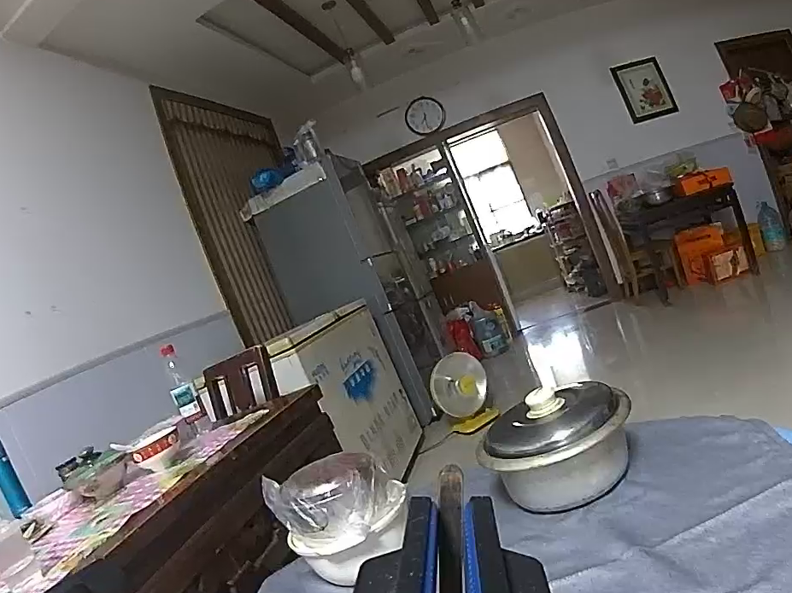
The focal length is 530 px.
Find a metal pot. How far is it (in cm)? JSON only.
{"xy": [560, 448], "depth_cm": 62.2}
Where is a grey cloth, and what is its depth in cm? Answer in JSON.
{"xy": [725, 537], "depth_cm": 46.8}
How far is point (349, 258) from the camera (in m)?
3.101
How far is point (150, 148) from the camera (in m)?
2.315
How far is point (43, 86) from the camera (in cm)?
155.9
